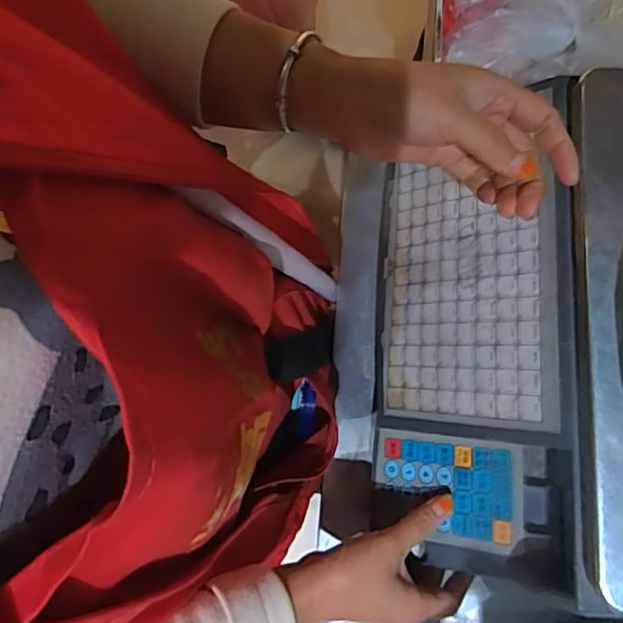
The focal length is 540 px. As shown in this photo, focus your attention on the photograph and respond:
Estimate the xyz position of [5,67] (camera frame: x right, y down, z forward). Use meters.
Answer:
(-0.086, -0.071, 0.162)

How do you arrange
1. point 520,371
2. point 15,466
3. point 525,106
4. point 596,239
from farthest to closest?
point 520,371
point 596,239
point 525,106
point 15,466

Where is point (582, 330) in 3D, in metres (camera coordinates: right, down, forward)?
(0.173, 0.012, 0.328)

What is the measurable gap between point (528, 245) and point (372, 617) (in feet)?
0.90

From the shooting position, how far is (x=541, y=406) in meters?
0.35

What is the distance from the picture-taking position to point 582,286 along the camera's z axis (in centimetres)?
32.9

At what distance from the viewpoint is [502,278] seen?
384 millimetres

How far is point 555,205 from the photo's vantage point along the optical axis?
1.141ft

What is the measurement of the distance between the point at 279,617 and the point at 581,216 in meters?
0.31

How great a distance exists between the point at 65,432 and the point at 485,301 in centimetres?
29.0

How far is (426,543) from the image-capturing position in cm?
42.8

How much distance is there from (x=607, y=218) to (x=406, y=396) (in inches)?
8.12

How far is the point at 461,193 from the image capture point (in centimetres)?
41.9

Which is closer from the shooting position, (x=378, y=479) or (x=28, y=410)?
(x=28, y=410)

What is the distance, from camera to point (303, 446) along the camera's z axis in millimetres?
464

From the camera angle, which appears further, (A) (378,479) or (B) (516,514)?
(A) (378,479)

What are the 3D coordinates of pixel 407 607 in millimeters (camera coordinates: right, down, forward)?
(69, 198, 390)

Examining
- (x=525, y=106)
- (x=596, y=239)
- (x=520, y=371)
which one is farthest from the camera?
(x=520, y=371)

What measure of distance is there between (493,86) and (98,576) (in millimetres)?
267

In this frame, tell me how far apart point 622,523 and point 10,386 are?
31.1 centimetres

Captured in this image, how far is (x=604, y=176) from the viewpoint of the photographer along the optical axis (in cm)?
33.0

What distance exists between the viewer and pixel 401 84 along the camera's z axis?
0.25 meters

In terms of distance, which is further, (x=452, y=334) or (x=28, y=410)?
(x=452, y=334)
